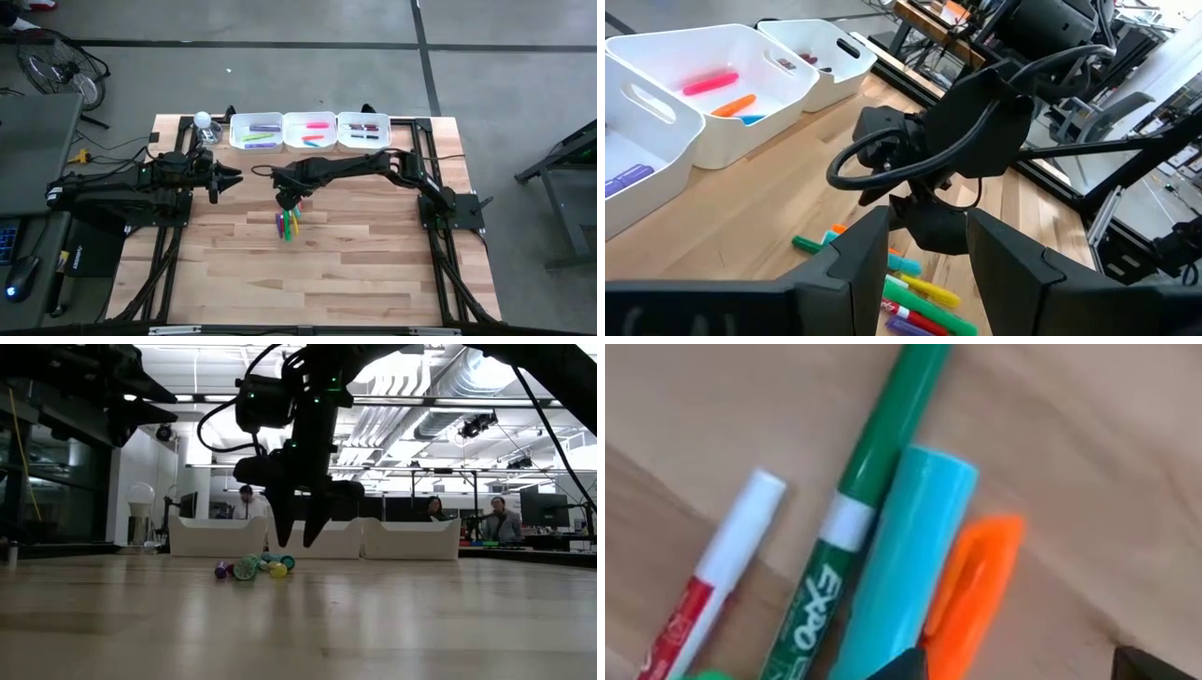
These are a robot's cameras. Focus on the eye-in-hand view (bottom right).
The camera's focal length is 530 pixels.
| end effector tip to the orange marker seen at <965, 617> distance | 0.022 metres |
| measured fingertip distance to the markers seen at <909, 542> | 0.038 metres |
